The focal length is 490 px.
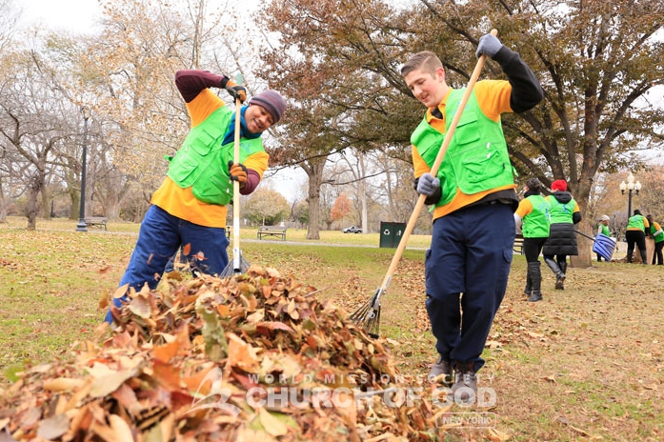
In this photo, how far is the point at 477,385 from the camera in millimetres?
3376

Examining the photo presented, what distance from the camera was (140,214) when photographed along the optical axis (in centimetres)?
5020

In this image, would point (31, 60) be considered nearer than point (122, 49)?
No

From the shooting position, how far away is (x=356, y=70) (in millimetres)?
12934

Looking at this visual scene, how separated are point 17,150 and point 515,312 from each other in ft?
62.7

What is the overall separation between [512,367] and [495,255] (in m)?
1.41

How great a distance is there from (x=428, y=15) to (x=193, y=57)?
9.43 meters

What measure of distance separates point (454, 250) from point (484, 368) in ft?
4.25

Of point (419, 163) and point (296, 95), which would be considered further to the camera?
point (296, 95)

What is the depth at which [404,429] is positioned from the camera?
201 centimetres

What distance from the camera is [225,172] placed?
3598 millimetres

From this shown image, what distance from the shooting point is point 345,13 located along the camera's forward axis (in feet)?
34.2

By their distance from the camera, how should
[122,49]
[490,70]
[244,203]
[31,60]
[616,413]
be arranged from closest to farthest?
[616,413] → [490,70] → [122,49] → [31,60] → [244,203]

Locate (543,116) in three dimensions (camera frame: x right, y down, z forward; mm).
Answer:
(5791, -2854, 13323)

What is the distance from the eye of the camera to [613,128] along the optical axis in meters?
13.4

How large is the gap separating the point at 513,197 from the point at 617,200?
45.3 meters

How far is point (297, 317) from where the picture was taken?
222 cm

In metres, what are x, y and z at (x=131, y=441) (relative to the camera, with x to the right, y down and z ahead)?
(-0.50, 0.55, 1.21)

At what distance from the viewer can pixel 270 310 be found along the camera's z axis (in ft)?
7.30

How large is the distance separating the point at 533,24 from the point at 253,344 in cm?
1178

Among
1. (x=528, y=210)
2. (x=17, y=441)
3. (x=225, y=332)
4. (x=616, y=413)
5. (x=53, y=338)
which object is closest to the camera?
(x=17, y=441)

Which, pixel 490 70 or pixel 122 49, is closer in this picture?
pixel 490 70

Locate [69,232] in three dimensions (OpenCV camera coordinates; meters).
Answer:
(-9.71, 0.44, 18.20)
